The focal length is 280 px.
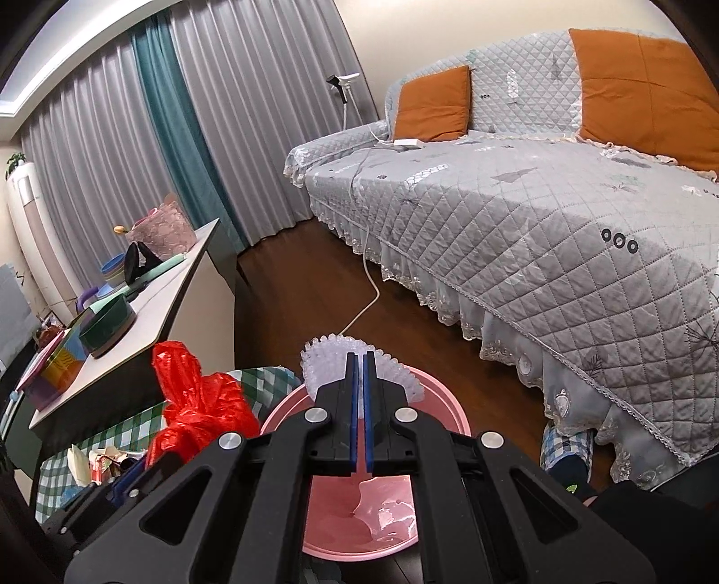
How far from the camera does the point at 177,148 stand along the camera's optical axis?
4.839ft

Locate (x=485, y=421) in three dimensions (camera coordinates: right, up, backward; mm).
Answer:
(263, -263, -490)

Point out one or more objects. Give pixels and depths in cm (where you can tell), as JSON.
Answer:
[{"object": "pink basin", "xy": [359, 529]}, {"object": "frilly white paper cup", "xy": [396, 368], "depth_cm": 13.3}, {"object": "grey quilted sofa", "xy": [561, 234], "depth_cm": 26.2}]

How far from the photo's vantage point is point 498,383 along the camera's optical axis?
1.797ft

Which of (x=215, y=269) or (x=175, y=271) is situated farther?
(x=215, y=269)

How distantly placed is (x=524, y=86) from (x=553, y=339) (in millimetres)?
949

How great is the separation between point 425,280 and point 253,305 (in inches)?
35.00

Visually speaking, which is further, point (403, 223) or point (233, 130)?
point (233, 130)

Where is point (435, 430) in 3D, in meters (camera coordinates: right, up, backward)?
(0.022, -0.039, -0.070)

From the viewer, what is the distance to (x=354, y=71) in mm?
1725

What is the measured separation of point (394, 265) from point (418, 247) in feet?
0.639

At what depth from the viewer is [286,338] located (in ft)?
3.157

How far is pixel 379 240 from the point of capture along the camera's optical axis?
2.777ft

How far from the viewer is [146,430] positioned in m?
0.293

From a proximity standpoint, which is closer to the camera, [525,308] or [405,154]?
[525,308]

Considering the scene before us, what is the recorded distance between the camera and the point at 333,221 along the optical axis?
1.275 meters

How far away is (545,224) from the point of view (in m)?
0.281

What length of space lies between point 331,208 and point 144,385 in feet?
3.443
